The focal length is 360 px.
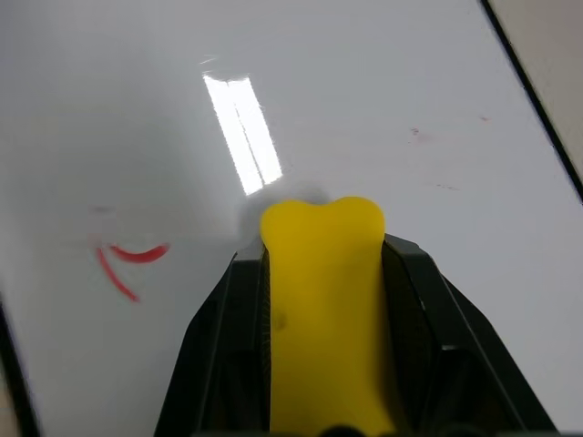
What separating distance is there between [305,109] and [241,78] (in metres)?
0.02

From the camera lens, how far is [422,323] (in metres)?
0.07

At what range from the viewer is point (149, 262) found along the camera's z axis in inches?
4.10

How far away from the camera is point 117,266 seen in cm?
10.2

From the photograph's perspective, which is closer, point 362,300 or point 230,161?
point 362,300

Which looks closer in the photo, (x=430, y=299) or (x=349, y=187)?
(x=430, y=299)

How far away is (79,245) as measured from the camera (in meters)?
0.10

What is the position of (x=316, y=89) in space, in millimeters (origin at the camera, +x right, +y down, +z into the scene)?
(10, -44, 123)

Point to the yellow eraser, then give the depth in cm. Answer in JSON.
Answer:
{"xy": [321, 300], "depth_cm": 8.4}

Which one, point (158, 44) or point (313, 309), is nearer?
point (313, 309)

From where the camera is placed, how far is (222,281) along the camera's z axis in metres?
0.08

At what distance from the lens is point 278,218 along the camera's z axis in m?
0.09

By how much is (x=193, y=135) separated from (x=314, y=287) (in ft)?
0.20

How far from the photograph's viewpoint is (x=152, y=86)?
0.11 meters

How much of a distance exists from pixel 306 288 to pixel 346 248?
1.4 cm

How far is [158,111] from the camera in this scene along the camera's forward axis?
4.39 inches

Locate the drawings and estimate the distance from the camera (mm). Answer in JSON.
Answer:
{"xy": [140, 257], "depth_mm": 104}

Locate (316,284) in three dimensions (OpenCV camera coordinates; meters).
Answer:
(0.007, 0.016, 0.085)
